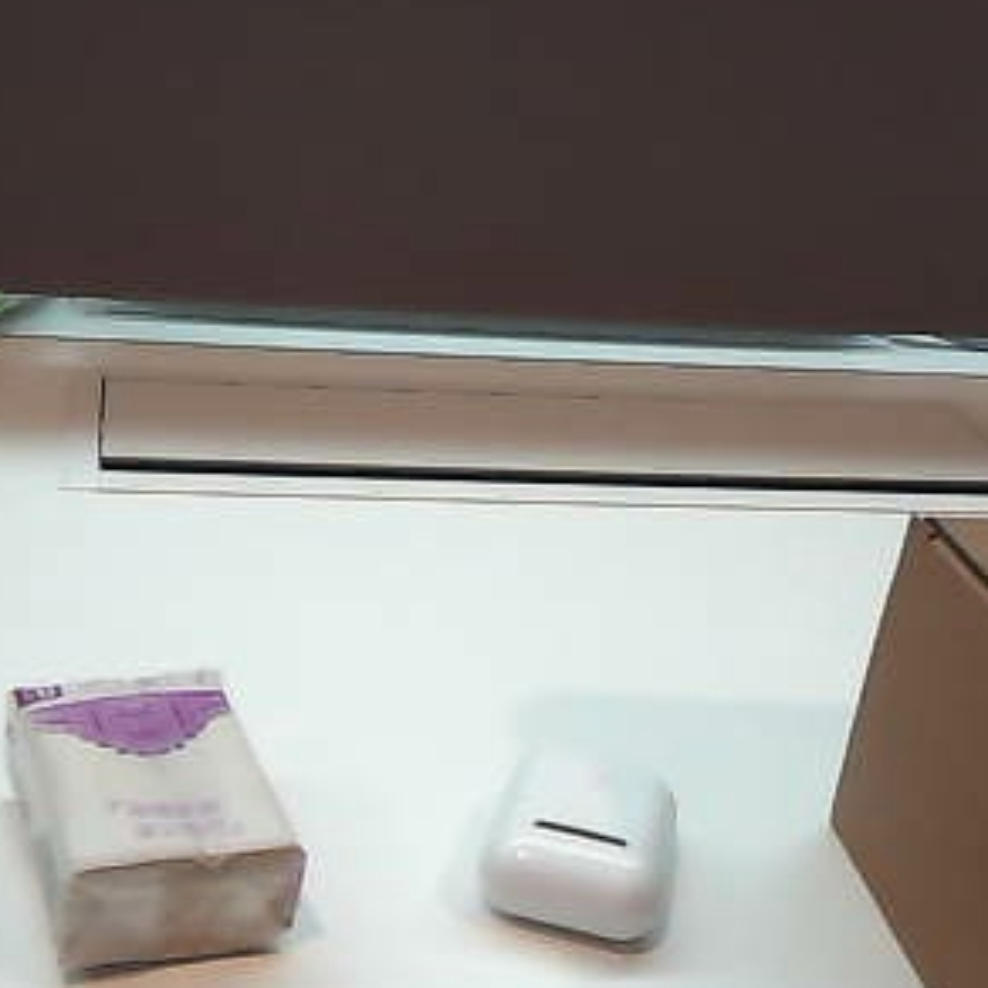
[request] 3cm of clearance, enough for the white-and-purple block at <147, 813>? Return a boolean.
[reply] false
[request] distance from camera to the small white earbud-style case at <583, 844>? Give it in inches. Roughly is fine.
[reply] 13in.
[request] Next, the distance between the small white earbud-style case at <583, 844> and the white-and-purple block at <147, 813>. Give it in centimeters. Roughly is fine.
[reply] 10cm
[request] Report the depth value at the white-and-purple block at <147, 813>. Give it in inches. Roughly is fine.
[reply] That's 13in.
